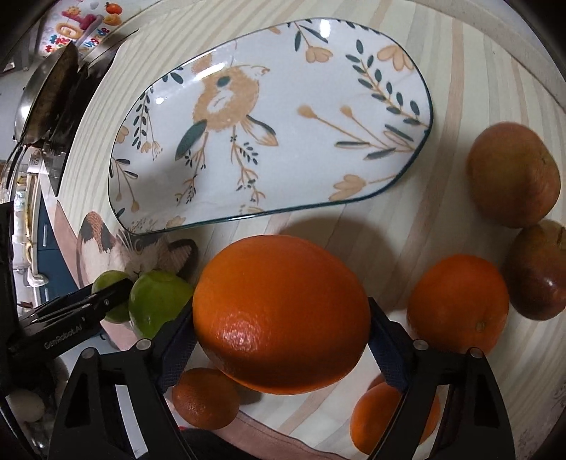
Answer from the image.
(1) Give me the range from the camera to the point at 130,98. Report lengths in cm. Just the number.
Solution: 20.9
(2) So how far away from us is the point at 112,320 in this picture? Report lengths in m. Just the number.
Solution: 0.157
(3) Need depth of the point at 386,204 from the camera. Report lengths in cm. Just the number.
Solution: 12.3
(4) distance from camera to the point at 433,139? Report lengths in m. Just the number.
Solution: 0.111
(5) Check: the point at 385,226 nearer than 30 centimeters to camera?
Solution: yes
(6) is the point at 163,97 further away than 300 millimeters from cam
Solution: no
